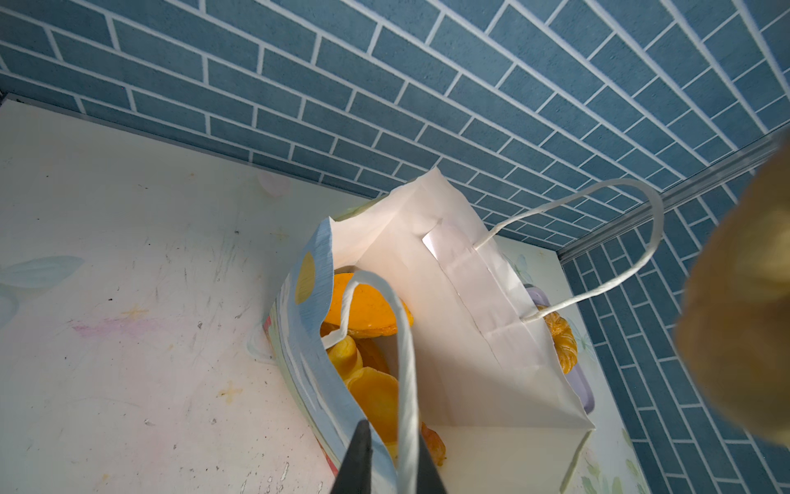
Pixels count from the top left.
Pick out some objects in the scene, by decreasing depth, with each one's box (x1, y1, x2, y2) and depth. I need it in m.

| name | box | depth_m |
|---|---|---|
| orange toy food | [537, 305, 578, 374] | 0.598 |
| yellow toy food | [421, 422, 446, 466] | 0.226 |

